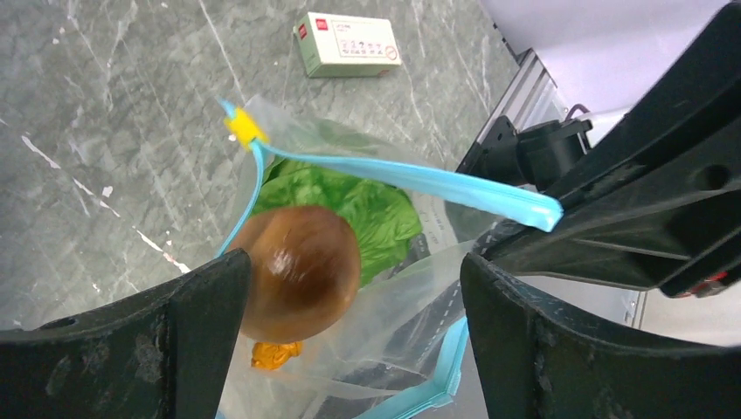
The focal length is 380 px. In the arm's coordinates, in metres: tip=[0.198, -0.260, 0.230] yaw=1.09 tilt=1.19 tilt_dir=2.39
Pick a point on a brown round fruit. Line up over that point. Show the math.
Brown round fruit: at (297, 266)
Where the gripper would land: (322, 261)
Offset right in the picture: about -0.012 m
Offset up in the picture: about -0.003 m
Picture right, in the arm's axes = (cos(yaw), sin(yaw)) = (cos(1.09), sin(1.09)) = (0.462, 0.887)
Picture up, in the arm's axes = (-sin(yaw), cos(yaw)) = (-0.887, 0.462)
Move = offset right * picture right + offset up * picture up = -0.012 * (0.462, 0.887) + (-0.003) * (-0.887, 0.462) = (-0.003, -0.012) m
Target = tip + move = (0.198, -0.260) + (-0.003, -0.012) = (0.195, -0.272) m
Distance to move = sqrt((-0.003)^2 + (-0.012)^2) = 0.012 m
Lined up to begin with (within 0.02 m)? 0.012 < 0.02, so yes
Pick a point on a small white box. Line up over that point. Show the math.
Small white box: at (346, 44)
Where the gripper would land: (322, 261)
Offset right in the picture: about 0.095 m
Offset up in the picture: about 0.249 m
Picture right, in the arm's axes = (cos(yaw), sin(yaw)) = (cos(1.09), sin(1.09)) = (0.462, 0.887)
Picture up, in the arm's axes = (-sin(yaw), cos(yaw)) = (-0.887, 0.462)
Move = offset right * picture right + offset up * picture up = 0.095 * (0.462, 0.887) + 0.249 * (-0.887, 0.462) = (-0.177, 0.199) m
Target = tip + move = (0.198, -0.260) + (-0.177, 0.199) = (0.021, -0.061) m
Distance to move = sqrt((-0.177)^2 + 0.199^2) = 0.266 m
Lined up to begin with (within 0.02 m)? 0.266 >= 0.02, so no
